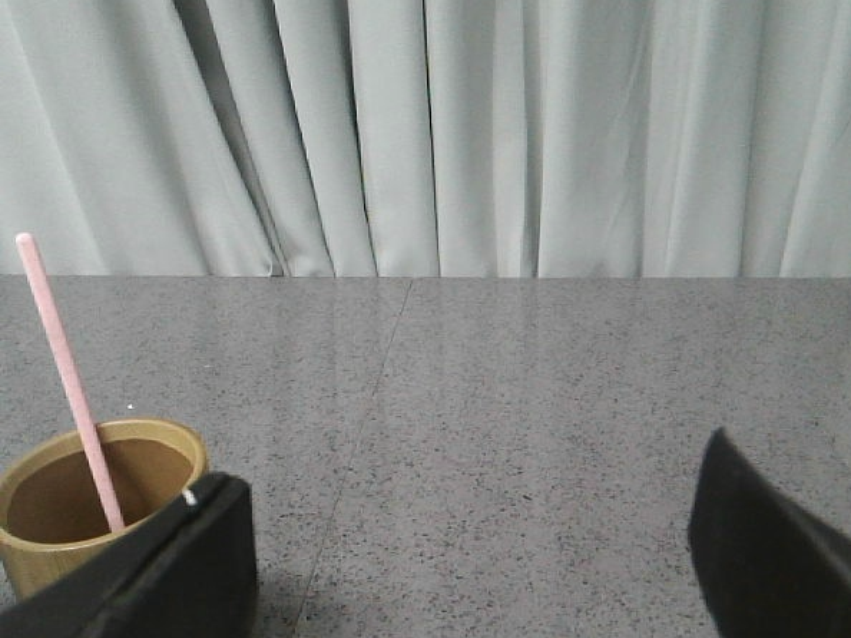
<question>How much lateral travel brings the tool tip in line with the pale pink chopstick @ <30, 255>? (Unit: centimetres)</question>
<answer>18.3 cm left</answer>
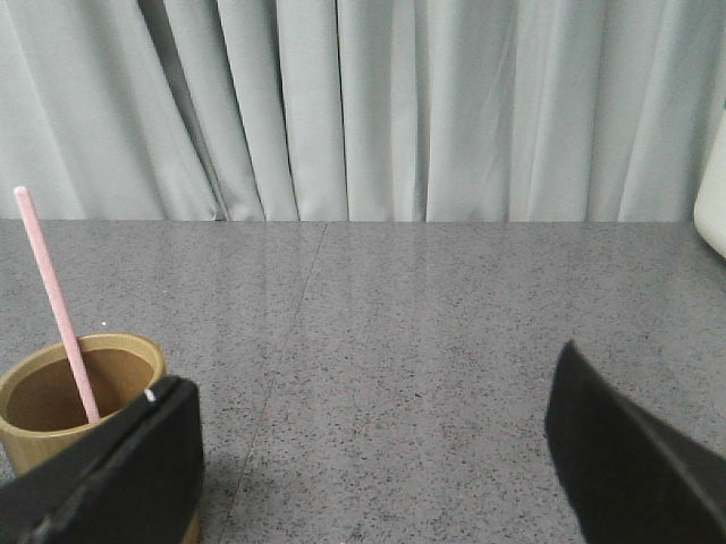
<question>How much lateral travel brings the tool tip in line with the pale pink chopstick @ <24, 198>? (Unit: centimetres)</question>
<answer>18.3 cm left</answer>
